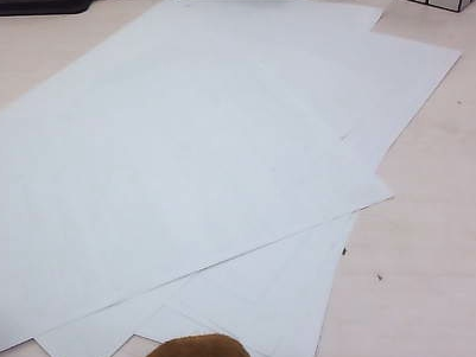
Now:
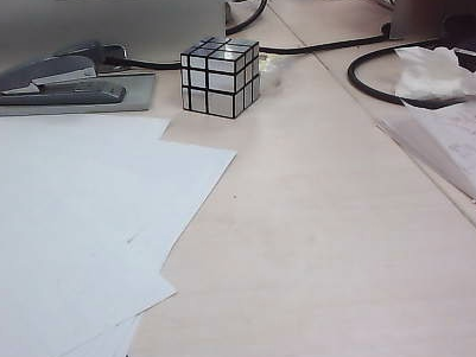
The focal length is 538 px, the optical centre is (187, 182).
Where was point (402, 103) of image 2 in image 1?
out of view
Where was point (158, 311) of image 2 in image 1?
[375, 211]
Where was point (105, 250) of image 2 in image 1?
[318, 145]
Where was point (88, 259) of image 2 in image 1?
[301, 151]
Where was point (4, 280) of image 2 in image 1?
[223, 161]
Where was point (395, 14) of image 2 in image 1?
out of view
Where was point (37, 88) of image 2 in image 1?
out of view
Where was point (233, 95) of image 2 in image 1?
out of view
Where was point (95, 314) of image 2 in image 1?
[312, 206]
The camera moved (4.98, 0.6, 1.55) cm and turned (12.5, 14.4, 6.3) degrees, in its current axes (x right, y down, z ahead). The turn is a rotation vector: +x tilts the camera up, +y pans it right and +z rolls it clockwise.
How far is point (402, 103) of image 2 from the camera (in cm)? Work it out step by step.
In image 1: out of view, so can't triangulate
Depth by eye ≈ 50.9 cm
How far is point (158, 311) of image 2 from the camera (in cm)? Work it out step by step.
In image 1: (375, 211)
Lens distortion: small
Without the rotation = (375, 211) rotated by (-12.5, -14.4, -6.3) degrees = (244, 314)
Disparity in x = 244 − 158 = 86 px
Pixels from centre = 244 − 187 = 57 px
Depth = (focal length × move right − pixels from centre × move ahead) / disparity = (538 × 4.98 − 57 × 1.55) / 86 = (2679.24 − 88.35) / 86 = 2590.89 / 86 = 30.1 cm
